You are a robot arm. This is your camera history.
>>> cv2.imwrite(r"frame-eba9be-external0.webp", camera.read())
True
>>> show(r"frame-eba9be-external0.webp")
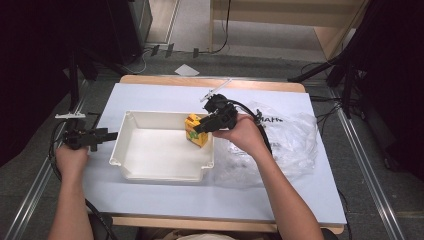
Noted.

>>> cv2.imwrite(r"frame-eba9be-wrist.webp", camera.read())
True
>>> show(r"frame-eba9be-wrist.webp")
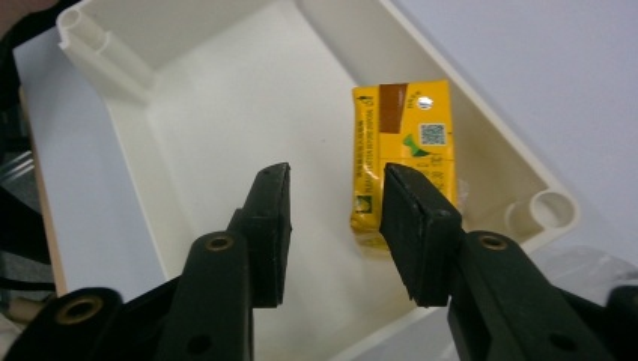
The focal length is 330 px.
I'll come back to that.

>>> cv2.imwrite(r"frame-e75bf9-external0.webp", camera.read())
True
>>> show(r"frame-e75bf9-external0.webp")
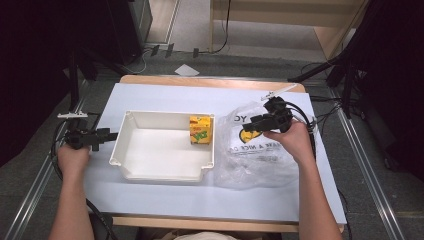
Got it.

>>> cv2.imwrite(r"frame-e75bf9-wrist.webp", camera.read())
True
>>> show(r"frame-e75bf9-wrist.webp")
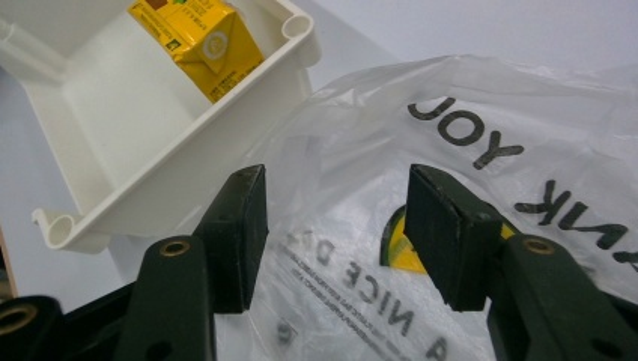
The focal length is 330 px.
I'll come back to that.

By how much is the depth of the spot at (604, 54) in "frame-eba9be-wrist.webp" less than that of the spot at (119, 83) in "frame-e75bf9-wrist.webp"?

0.095 m

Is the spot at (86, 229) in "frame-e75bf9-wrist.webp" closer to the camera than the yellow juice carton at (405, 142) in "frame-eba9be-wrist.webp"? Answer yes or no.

No

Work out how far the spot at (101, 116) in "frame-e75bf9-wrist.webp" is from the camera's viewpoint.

0.320 m

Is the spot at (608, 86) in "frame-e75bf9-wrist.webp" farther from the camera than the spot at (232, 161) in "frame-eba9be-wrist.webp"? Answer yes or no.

No

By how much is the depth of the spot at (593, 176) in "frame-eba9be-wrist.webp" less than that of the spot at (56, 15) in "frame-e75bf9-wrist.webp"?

0.123 m

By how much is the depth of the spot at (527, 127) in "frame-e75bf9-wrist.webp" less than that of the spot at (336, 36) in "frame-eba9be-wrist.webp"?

0.078 m

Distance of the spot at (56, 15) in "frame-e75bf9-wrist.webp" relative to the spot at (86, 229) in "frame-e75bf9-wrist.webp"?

0.289 m

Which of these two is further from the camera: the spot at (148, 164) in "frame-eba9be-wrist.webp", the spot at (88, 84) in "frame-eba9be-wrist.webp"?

The spot at (88, 84) in "frame-eba9be-wrist.webp"

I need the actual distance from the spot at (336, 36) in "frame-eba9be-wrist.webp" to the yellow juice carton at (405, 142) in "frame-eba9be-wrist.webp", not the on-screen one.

0.182 m

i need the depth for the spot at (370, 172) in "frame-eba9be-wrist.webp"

0.131 m

